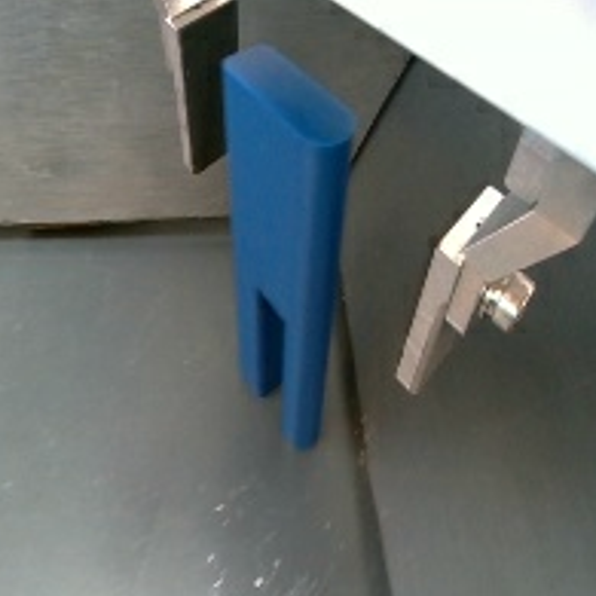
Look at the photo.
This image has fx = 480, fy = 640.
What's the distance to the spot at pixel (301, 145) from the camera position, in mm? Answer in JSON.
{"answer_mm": 111}
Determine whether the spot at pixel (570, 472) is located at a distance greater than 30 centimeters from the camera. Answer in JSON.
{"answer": false}
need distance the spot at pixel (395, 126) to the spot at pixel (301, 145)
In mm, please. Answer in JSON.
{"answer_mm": 131}
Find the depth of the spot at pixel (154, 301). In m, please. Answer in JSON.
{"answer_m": 0.217}
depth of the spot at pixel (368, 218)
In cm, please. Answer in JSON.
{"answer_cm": 22.0}
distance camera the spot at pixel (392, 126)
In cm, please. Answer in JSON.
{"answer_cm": 23.1}
